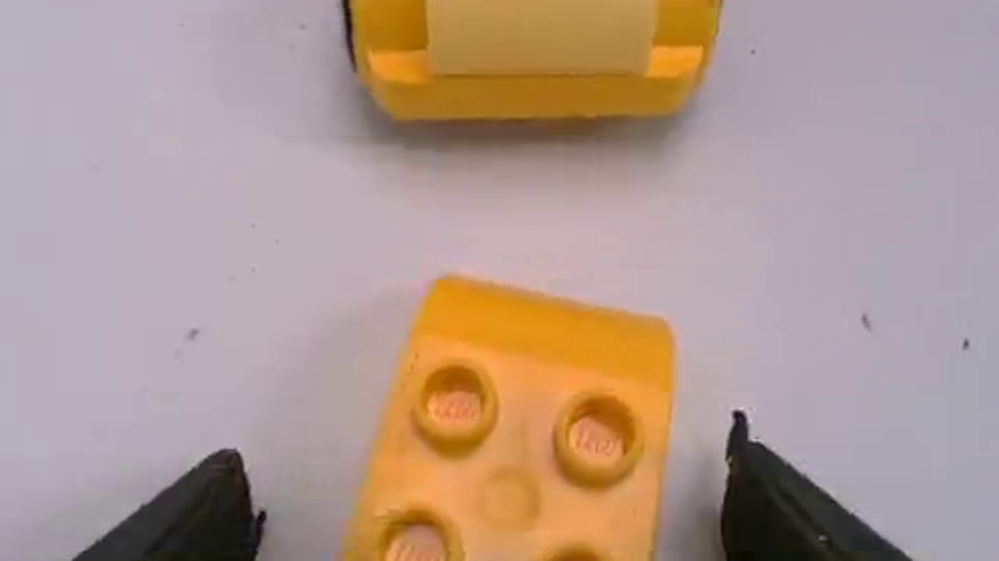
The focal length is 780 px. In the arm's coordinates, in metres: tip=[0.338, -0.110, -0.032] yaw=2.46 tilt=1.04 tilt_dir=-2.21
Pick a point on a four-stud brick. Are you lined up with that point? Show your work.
Four-stud brick: pixel (508, 496)
Spot straight below the gripper: (488, 490)
Offset right in the image ~ 0.003 m
Offset up in the image ~ -0.004 m
Image right, in the arm's axes = (cos(yaw), sin(yaw)) = (cos(2.46), sin(2.46)) = (-0.777, 0.630)
Image up, in the arm's axes = (-sin(yaw), cos(yaw)) = (-0.630, -0.777)
Move = offset right * image right + offset up * image up = 0.003 * (-0.777, 0.630) + (-0.004) * (-0.630, -0.777) = (0.000, 0.005) m
New position = tip + move = (0.338, -0.110) + (0.000, 0.005) = (0.338, -0.105) m
Length of the move = sqrt(0.000**2 + 0.005**2) = 0.005 m
Lined up (within 0.02 m)? 0.005 < 0.02, so yes
